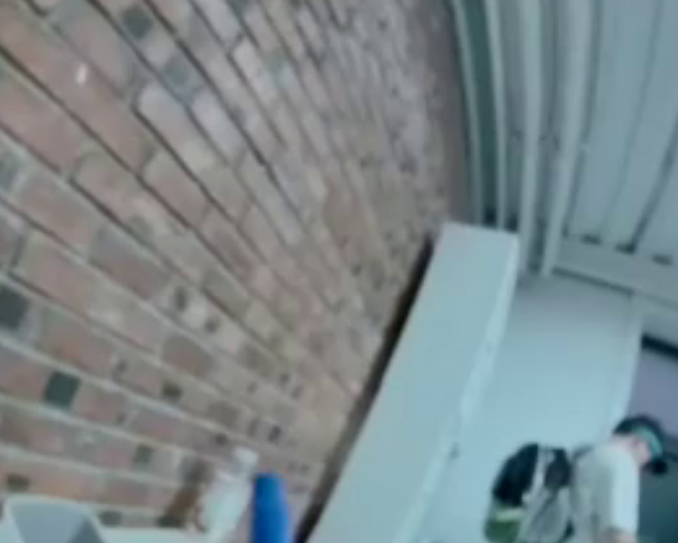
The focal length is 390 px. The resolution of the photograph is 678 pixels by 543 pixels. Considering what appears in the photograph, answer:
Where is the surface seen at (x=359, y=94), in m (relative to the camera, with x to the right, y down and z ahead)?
(0.052, -0.389, 0.880)

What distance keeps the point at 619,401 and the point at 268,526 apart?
264.1 centimetres

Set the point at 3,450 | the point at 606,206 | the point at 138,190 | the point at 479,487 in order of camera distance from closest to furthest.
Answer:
the point at 3,450 < the point at 138,190 < the point at 479,487 < the point at 606,206

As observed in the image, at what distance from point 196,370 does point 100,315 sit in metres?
0.20

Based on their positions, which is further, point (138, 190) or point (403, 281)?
point (403, 281)

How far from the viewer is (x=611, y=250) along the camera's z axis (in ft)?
8.15

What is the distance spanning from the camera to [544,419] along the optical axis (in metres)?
2.08

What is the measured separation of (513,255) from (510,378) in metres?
1.18

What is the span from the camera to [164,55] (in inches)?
17.48

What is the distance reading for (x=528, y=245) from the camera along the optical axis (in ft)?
7.57

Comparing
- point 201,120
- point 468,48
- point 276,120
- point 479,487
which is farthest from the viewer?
point 479,487

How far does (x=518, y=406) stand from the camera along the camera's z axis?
215.4 centimetres

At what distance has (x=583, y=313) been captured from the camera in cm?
238.8

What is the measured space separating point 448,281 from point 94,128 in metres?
1.17

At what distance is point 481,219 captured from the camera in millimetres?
2450

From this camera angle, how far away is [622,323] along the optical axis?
7.525ft

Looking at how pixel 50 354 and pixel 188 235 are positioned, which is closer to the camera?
pixel 50 354

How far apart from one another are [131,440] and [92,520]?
216mm

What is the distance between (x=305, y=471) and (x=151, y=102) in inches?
37.55

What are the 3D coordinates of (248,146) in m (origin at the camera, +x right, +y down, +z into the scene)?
(-0.133, -0.195, 0.600)

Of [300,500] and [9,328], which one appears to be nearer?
[9,328]

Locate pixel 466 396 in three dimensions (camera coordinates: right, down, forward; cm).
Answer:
(40.4, 36.8, 116.8)

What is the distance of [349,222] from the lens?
938 mm
